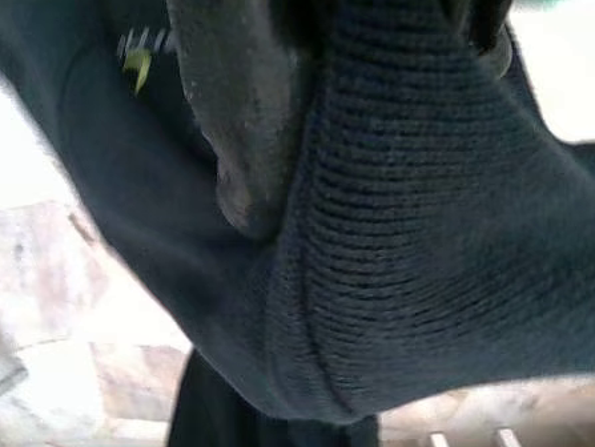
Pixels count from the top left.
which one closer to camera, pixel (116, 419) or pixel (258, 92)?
Pixel (258, 92)
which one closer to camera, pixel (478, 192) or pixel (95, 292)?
Pixel (478, 192)
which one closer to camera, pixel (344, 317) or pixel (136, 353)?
Pixel (344, 317)
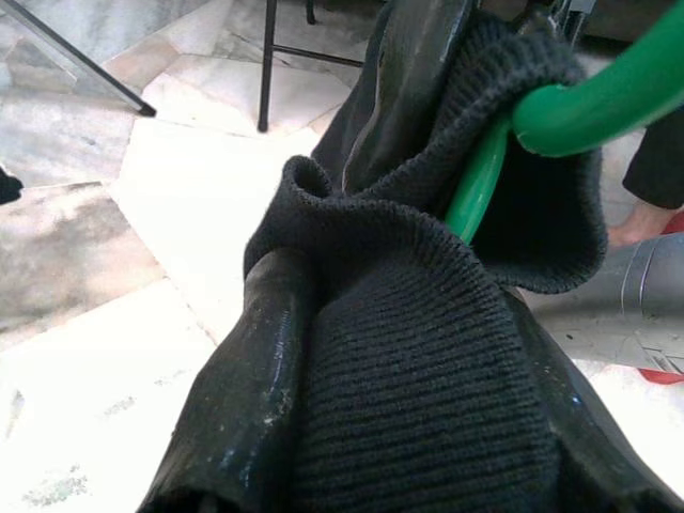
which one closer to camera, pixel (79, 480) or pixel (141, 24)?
Pixel (79, 480)
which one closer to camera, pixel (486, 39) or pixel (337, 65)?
Pixel (486, 39)
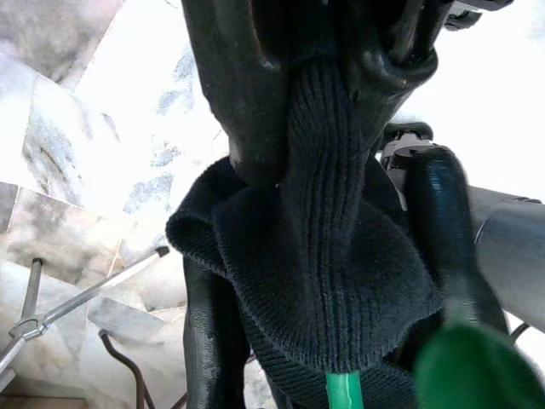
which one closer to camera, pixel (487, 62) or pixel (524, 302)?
Pixel (524, 302)
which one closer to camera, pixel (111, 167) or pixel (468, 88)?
Pixel (468, 88)
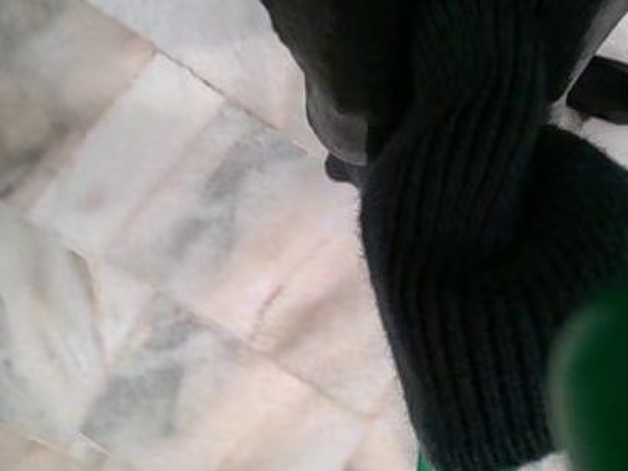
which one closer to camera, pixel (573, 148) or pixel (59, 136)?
Pixel (573, 148)
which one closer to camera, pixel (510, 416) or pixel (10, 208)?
Pixel (510, 416)
